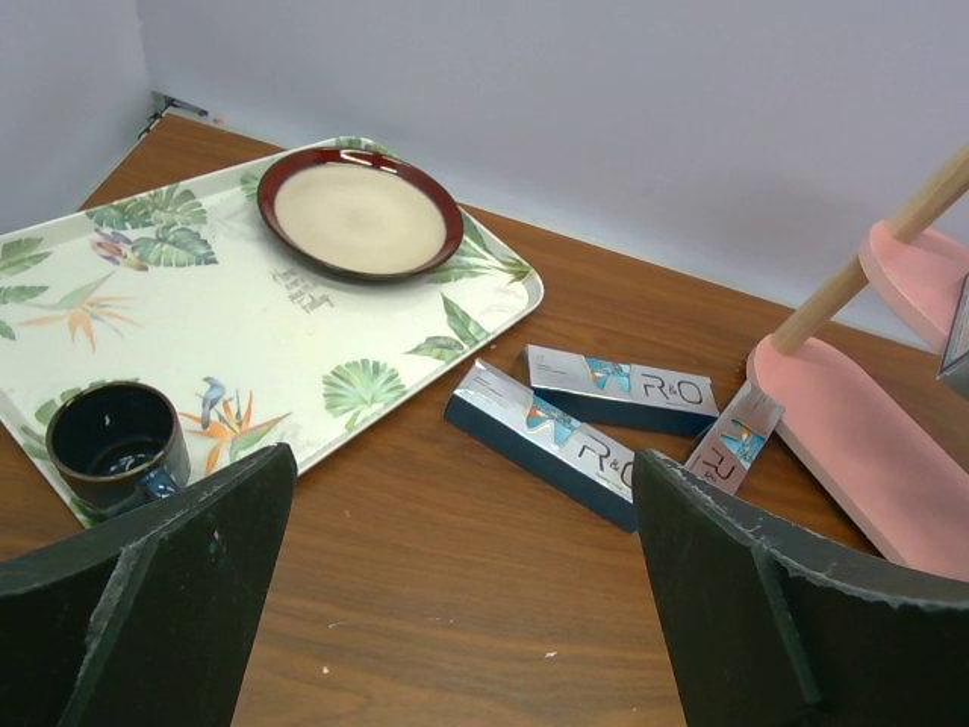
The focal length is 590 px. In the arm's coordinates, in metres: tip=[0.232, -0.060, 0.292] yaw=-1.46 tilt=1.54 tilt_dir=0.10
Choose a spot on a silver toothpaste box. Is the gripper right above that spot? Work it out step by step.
Silver toothpaste box: at (583, 462)
Where the gripper would land: (347, 696)
Gap right in the picture ~ 0.155 m
Gap up in the picture ~ 0.167 m
Picture right, in the arm's axes = (cos(yaw), sin(yaw)) = (cos(-1.46), sin(-1.46)) = (0.111, -0.994)
Picture up, in the arm's axes = (-sin(yaw), cos(yaw)) = (0.994, 0.111)
Move = gap right * picture right + gap up * picture up = 0.155 * (0.111, -0.994) + 0.167 * (0.994, 0.111) = (0.183, -0.136) m
Goal = tip + move = (0.232, -0.060) + (0.183, -0.136) = (0.415, -0.196) m
Length of the move = sqrt(0.183**2 + (-0.136)**2) = 0.228 m
Lined up (within 0.02 m)? 0.228 >= 0.02, so no
